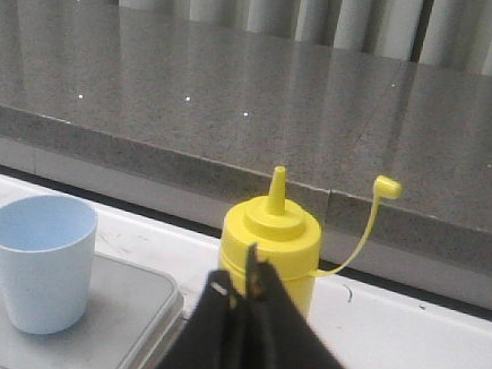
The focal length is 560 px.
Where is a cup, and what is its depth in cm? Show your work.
Position in the image: (41, 236)
Opposite edges: (41, 196), (41, 333)
Size in pixels = 333 − 196 = 137 px
True size ≈ 9.9 cm
Distance = focal length × true size ÷ size in pixels = 560 × 9.9 ÷ 137 = 40.5 cm
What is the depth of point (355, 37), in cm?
113.3
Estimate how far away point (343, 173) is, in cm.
58.5
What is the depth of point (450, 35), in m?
1.072
